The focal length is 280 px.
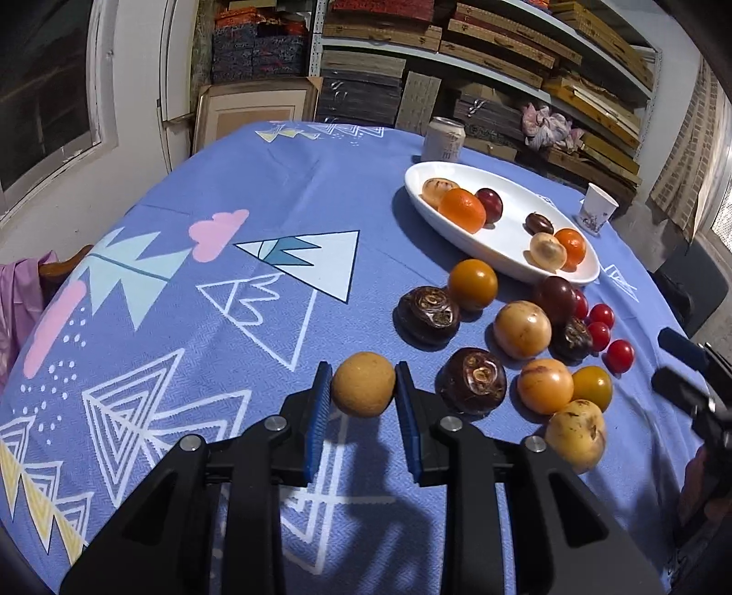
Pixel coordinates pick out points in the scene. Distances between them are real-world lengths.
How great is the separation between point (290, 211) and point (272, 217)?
0.02 meters

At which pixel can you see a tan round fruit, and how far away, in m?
(363,383), 0.106 m

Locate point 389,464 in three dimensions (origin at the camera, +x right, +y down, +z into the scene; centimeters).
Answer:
(1.4, 8.1, 12.3)

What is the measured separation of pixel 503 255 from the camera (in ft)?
0.65

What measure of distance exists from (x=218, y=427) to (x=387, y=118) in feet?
4.71

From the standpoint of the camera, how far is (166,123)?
916 mm

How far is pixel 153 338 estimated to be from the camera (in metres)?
0.15

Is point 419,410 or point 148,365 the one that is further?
point 148,365

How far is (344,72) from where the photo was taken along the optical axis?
3.310 feet

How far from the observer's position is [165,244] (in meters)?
0.21

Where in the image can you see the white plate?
(513, 256)

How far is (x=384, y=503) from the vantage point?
4.29 inches

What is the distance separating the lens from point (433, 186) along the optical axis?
273 millimetres

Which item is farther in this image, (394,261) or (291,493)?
(394,261)

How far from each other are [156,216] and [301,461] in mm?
294

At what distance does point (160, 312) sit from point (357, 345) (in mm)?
142

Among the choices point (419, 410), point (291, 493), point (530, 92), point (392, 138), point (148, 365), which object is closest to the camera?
point (419, 410)

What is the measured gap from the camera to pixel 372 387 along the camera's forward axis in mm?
106

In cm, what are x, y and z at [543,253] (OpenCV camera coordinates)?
(18.1, -4.7, 23.4)
